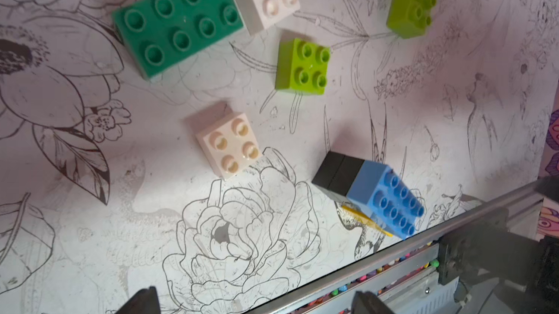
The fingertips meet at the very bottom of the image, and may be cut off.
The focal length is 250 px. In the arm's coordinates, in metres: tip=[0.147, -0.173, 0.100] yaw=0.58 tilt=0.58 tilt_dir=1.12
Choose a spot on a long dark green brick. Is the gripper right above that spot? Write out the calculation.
Long dark green brick: pixel (179, 21)
Spot straight below the gripper: (193, 217)
Gap right in the image ≈ -0.007 m
Gap up in the image ≈ 0.111 m
Image right, in the arm's axes = (cos(yaw), sin(yaw)) = (cos(0.58), sin(0.58)) = (0.836, 0.548)
Image up, in the arm's axes = (-sin(yaw), cos(yaw)) = (-0.548, 0.836)
Move = gap right × image right + gap up × image up = -0.007 × (0.836, 0.548) + 0.111 × (-0.548, 0.836) = (-0.067, 0.089) m
Goal = tip + move = (0.147, -0.173) + (-0.067, 0.089) = (0.080, -0.084) m
Distance to move = √((-0.067)² + 0.089²) = 0.111 m
Lined up (within 0.02 m)? 0.111 ≥ 0.02, so no
